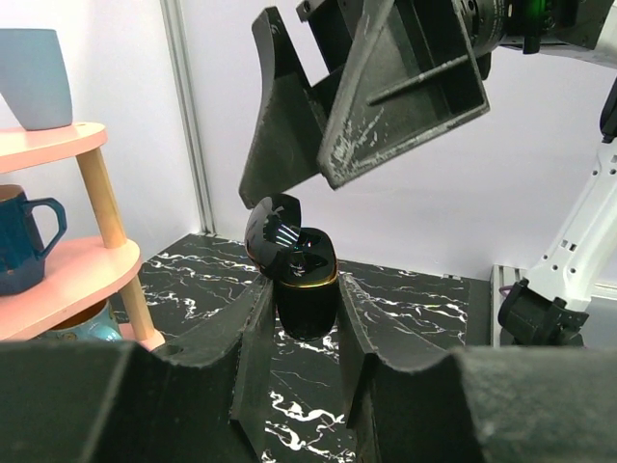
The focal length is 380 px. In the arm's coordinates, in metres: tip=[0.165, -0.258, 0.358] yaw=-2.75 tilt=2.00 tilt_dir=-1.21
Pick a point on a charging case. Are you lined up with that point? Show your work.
Charging case: pixel (302, 276)
Spot straight below the gripper: (305, 283)
Gap right in the picture: about 0.000 m
Gap up in the picture: about -0.017 m
Picture right, in the arm's axes = (cos(yaw), sin(yaw)) = (cos(-2.75), sin(-2.75)) = (-0.924, -0.382)
Picture up, in the arm's axes = (-sin(yaw), cos(yaw)) = (0.382, -0.924)
Move = gap right * picture right + gap up * picture up = 0.000 * (-0.924, -0.382) + (-0.017) * (0.382, -0.924) = (-0.006, 0.016) m
Goal = tip + move = (0.165, -0.258) + (-0.006, 0.016) = (0.159, -0.242) m
Distance to move = sqrt((-0.006)^2 + 0.016^2) = 0.017 m
Lined up (within 0.02 m)? 0.017 < 0.02, so yes
